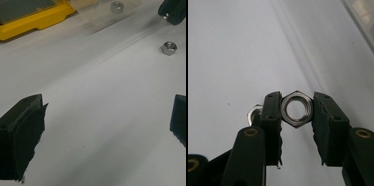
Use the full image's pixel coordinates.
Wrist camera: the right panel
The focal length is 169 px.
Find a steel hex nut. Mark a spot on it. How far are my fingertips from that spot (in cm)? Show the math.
Where the fingertips would meet: pixel (293, 102), depth ~ 11.2 cm
Steel hex nut: pixel (296, 100), depth ~ 11.4 cm
Ahead = object depth - fingertip depth = 11.4 - 11.2 = 0.2 cm
Right of the fingertips ~ 0.2 cm
Down from the fingertips ~ -0.1 cm
Distance = sqrt(ahead**2 + right**2 + down**2) = sqrt(0.2**2 + 0.2**2 + (-0.1)**2) = 0.3 cm
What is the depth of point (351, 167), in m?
0.069
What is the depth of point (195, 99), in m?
0.164
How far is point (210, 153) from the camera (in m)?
0.150
